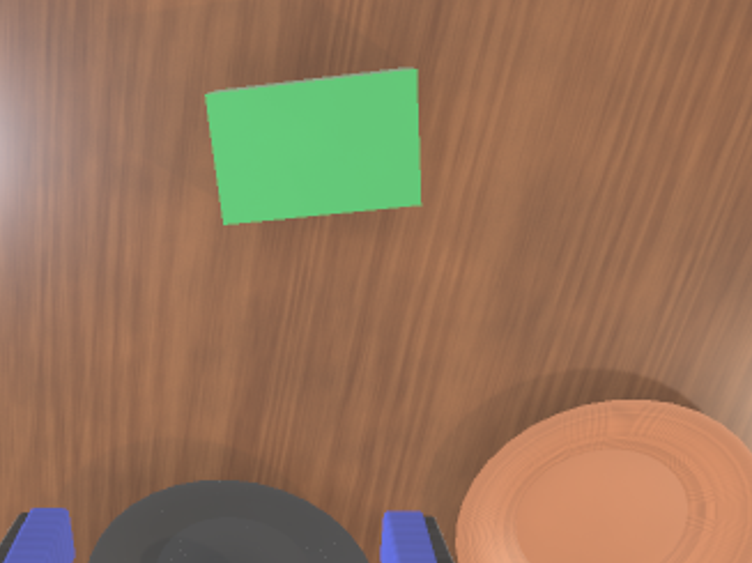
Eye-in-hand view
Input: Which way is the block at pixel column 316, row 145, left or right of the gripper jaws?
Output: right
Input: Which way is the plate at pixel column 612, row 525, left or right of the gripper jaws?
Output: right
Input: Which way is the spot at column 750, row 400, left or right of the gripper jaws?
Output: right
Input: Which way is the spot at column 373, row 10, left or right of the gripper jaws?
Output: right
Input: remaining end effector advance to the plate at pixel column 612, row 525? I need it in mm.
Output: 229
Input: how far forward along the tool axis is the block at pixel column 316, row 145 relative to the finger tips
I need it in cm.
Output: 21.2
